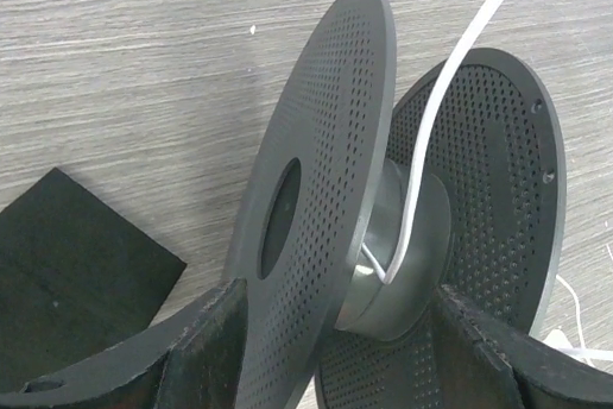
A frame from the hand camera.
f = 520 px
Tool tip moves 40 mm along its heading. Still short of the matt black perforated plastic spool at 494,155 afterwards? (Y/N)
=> Y
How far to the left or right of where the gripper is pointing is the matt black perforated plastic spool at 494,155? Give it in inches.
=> 2.3 in right
